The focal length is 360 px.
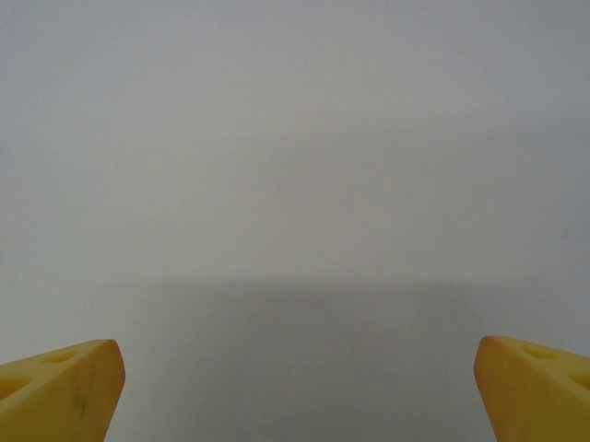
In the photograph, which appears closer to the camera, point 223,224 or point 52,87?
point 223,224

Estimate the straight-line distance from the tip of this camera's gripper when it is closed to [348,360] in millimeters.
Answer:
49

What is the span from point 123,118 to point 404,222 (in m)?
0.169

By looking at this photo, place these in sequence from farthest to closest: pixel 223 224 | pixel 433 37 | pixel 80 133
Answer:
pixel 433 37 > pixel 80 133 > pixel 223 224

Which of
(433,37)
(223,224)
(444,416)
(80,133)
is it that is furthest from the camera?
(433,37)

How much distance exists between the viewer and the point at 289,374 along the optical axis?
0.135 meters

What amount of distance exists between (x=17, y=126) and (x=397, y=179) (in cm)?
22.0

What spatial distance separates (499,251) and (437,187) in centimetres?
4.0

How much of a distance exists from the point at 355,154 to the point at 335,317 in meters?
0.086

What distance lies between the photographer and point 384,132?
0.195m

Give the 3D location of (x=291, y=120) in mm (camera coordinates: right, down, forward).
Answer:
(-3, -56, 202)

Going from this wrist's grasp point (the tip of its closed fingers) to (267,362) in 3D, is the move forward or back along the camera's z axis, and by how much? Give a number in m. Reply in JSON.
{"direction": "forward", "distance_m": 0.044}

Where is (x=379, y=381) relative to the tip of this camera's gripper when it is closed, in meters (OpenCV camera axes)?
(0.029, 0.024, 0.038)

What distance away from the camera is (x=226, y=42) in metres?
0.243

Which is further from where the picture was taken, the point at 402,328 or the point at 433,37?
the point at 433,37

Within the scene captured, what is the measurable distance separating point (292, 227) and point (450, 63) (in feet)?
0.492

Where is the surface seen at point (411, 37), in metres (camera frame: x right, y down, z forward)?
(0.076, -0.122, 0.237)

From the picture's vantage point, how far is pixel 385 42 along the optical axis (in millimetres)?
235

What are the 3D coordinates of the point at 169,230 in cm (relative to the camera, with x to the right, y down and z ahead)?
(-6.0, 0.5, 16.9)

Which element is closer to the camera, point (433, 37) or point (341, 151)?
point (341, 151)

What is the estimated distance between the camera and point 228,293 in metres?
0.152

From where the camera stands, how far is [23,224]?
0.573 feet

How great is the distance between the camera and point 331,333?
141mm

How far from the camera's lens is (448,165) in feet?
0.593

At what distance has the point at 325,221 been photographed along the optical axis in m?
0.168

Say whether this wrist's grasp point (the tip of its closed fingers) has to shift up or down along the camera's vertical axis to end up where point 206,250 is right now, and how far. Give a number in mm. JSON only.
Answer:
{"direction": "up", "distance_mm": 22}

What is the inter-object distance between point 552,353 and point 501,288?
73 millimetres
